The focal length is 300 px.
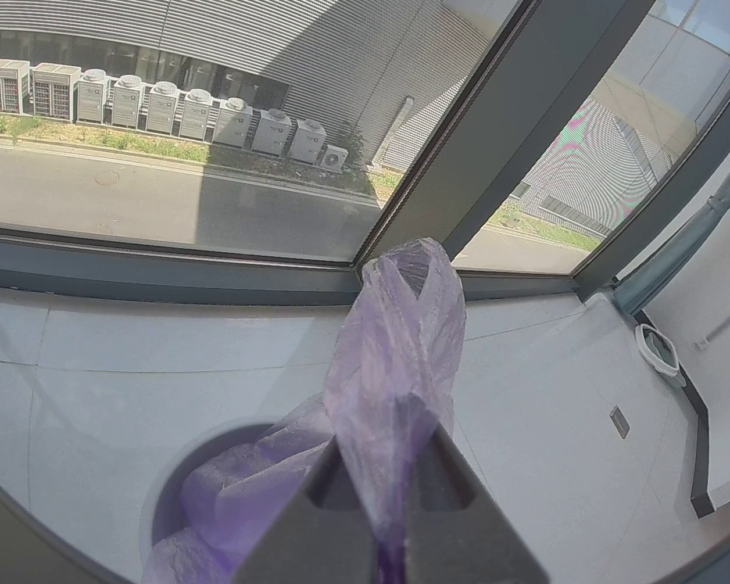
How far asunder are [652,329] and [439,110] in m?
2.44

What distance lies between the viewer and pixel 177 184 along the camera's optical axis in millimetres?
441

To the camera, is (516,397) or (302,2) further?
(516,397)

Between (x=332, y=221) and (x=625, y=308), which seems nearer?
(x=332, y=221)

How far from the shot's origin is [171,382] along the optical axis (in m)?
0.45

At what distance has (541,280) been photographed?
1.27 m

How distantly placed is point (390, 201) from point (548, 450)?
78.7cm

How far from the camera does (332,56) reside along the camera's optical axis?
347mm

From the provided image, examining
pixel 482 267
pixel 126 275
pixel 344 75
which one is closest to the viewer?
pixel 344 75

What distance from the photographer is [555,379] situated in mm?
934

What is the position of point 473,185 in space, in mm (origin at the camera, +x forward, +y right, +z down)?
(445, 175, -168)

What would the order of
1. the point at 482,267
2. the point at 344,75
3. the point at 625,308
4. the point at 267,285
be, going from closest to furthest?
the point at 344,75
the point at 267,285
the point at 482,267
the point at 625,308

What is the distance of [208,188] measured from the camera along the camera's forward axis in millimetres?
467

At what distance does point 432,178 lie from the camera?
0.52 m

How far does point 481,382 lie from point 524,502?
0.32 metres

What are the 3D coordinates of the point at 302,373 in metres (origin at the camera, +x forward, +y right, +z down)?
(0.576, -0.119, 0.158)

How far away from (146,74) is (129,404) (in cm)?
47.7

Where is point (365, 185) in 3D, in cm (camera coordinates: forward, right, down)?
(56.6, -0.1, -20.8)

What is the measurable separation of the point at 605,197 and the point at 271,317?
4.128ft

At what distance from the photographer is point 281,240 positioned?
61.8 centimetres

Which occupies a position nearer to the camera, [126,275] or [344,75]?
[344,75]

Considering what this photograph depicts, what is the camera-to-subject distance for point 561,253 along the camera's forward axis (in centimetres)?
119.9

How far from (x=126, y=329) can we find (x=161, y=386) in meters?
0.12
